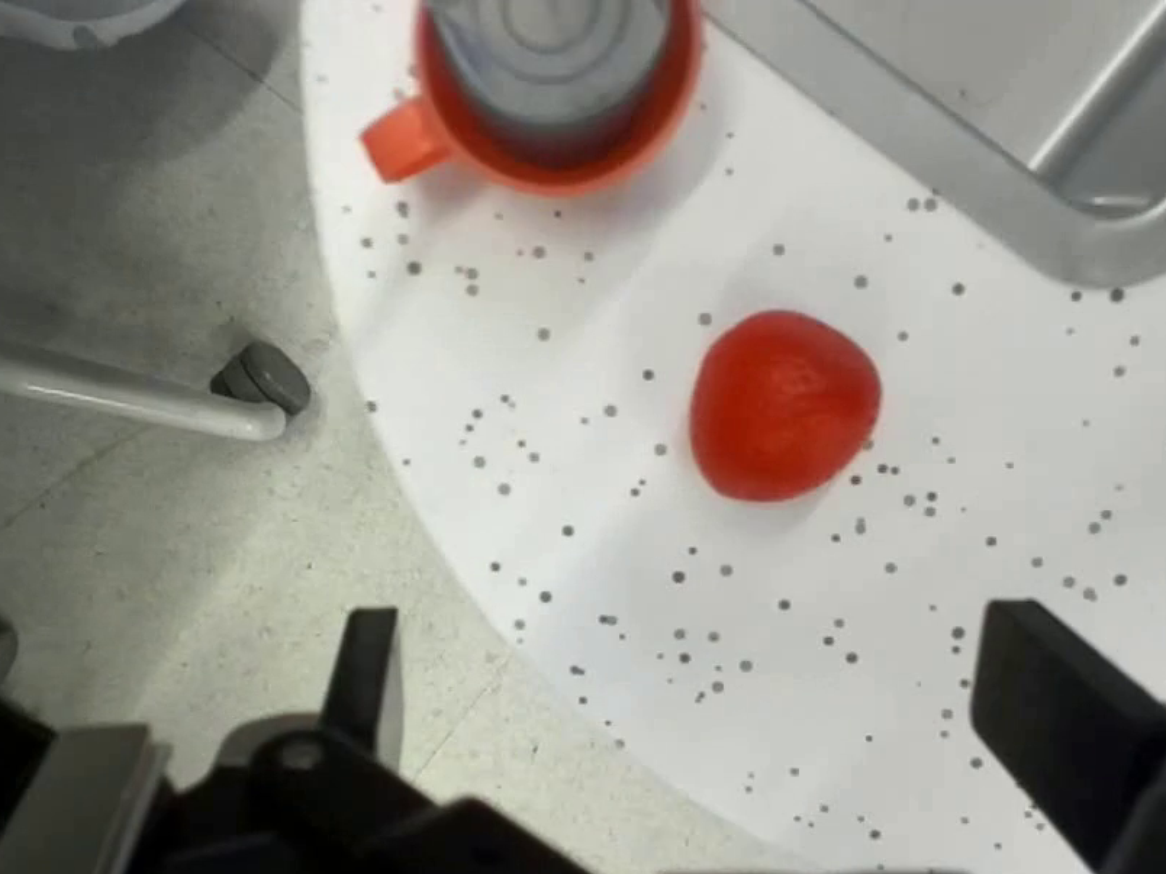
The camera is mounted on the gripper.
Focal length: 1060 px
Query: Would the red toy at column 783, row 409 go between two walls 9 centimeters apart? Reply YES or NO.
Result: YES.
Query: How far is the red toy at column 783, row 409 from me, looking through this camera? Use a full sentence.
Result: The camera is separated from the red toy at column 783, row 409 by 24.5 centimeters.
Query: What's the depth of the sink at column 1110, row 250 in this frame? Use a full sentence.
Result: The distance from the camera to the sink at column 1110, row 250 is 24.6 centimeters.
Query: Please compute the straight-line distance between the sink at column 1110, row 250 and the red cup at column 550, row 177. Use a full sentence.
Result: The distance separating the sink at column 1110, row 250 and the red cup at column 550, row 177 is roughly 13.3 centimeters.
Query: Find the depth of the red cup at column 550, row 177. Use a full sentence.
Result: The red cup at column 550, row 177 lies at roughly 22.0 centimeters from the camera.
